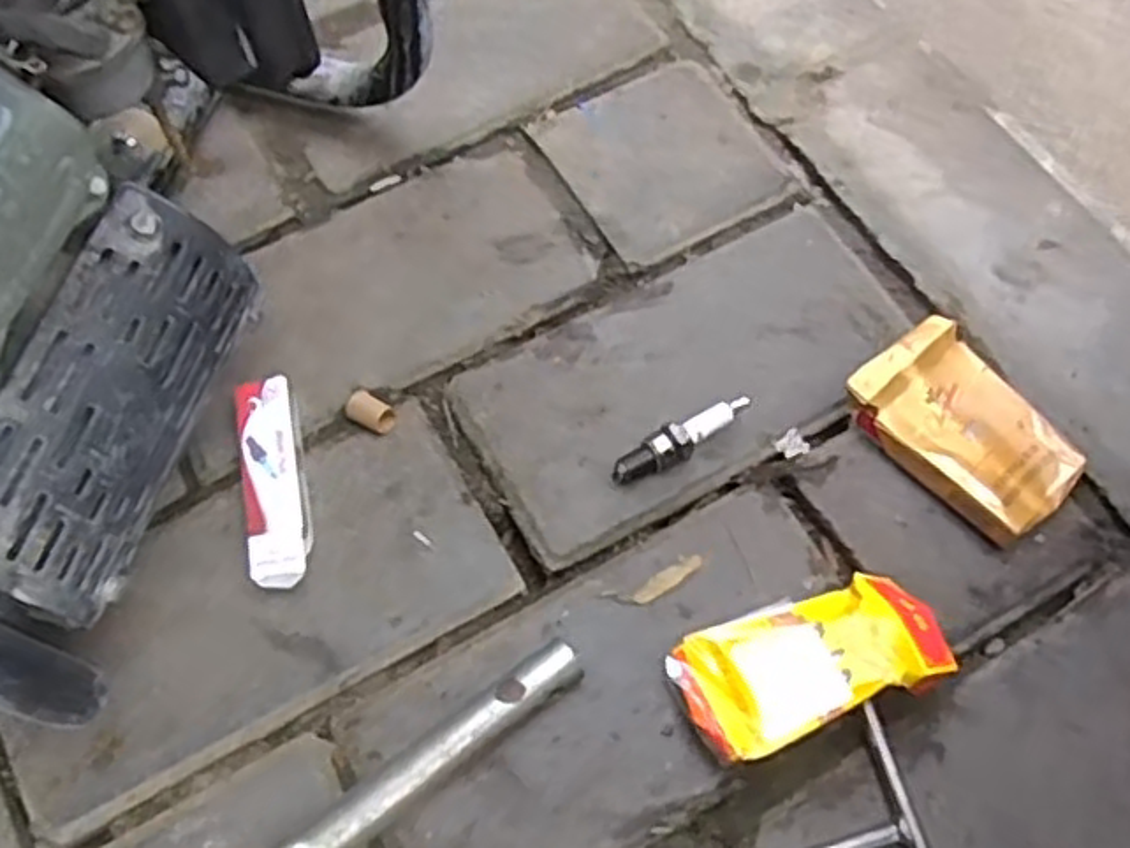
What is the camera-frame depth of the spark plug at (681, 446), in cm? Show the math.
Opposite edges: (611, 474), (750, 404)
Actual size parallel to the image plane ≈ 7.7 cm
Size in pixels = sqrt((750 - 611)^2 + (474 - 404)^2) = 156 px
Focal length ≈ 1030 px
Depth = focal length * actual size / size in pixels = 1030 * 7.7 / 156 = 50.8 cm
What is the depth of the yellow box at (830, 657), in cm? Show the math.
Opposite edges: (687, 716), (929, 606)
Actual size parallel to the image plane ≈ 11.7 cm
Size in pixels = sqrt((929 - 687)^2 + (716 - 606)^2) = 266 px
Depth = focal length * actual size / size in pixels = 1030 * 11.7 / 266 = 45.3 cm
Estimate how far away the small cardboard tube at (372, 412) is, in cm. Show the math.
Opposite edges: (347, 399), (393, 426)
Actual size parallel to the image plane ≈ 2.7 cm
Size in pixels = sqrt((393 - 347)^2 + (426 - 399)^2) = 53 px
Depth = focal length * actual size / size in pixels = 1030 * 2.7 / 53 = 52.5 cm
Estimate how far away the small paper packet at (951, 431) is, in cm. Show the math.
Opposite edges: (881, 350), (1044, 521)
Actual size parallel to the image plane ≈ 11.7 cm
Size in pixels = sqrt((1044 - 881)^2 + (521 - 350)^2) = 236 px
Depth = focal length * actual size / size in pixels = 1030 * 11.7 / 236 = 51.1 cm
